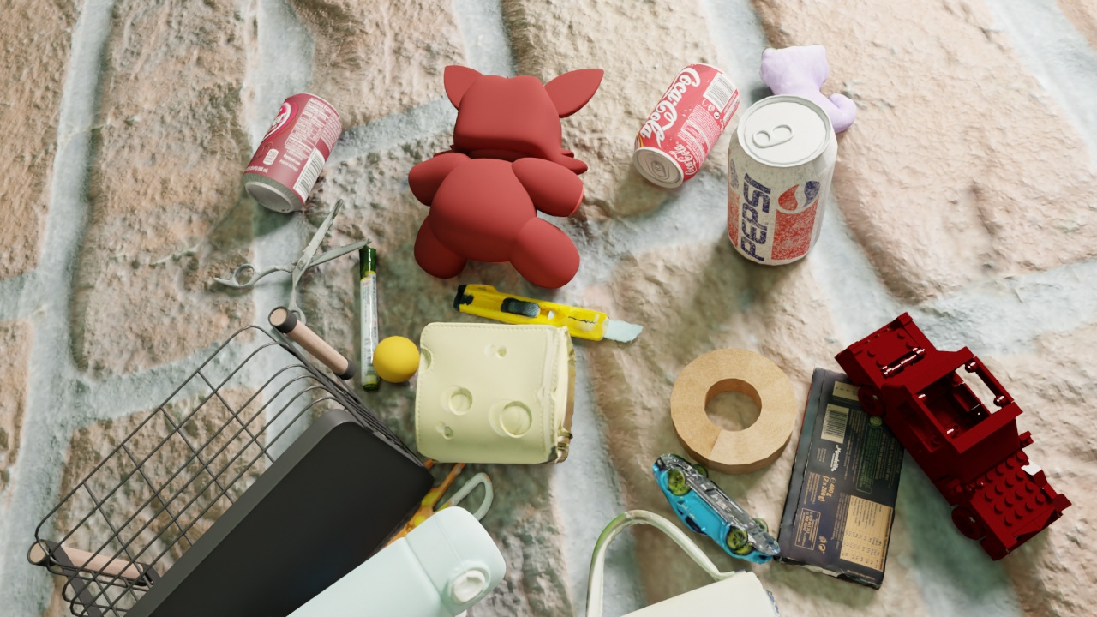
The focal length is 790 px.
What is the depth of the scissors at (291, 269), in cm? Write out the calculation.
Opposite edges: (214, 281), (342, 200)
Physical size across the line of sight ≈ 14.6 cm
Size in pixels = √((342 − 214)² + (281 − 200)²) = 151 px
Distance from the camera = focal length × physical size ÷ size in pixels = 790 × 14.6 ÷ 151 = 76.4 cm
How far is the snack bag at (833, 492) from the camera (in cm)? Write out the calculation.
Opposite edges: (849, 379), (810, 570)
Physical size across the line of sight ≈ 14.3 cm
Size in pixels = √((849 − 810)² + (570 − 379)²) = 195 px
Distance from the camera = focal length × physical size ÷ size in pixels = 790 × 14.3 ÷ 195 = 57.9 cm
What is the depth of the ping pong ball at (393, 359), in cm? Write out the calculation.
Opposite edges: (372, 359), (419, 359)
Physical size across the line of sight ≈ 4.1 cm
Size in pixels = 419 − 372 = 47 px
Distance from the camera = focal length × physical size ÷ size in pixels = 790 × 4.1 ÷ 47 = 68.9 cm
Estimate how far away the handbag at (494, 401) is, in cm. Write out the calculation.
Opposite edges: (415, 393), (573, 393)
Physical size across the line of sight ≈ 12.5 cm
Size in pixels = 573 − 415 = 158 px
Distance from the camera = focal length × physical size ÷ size in pixels = 790 × 12.5 ÷ 158 = 62.5 cm
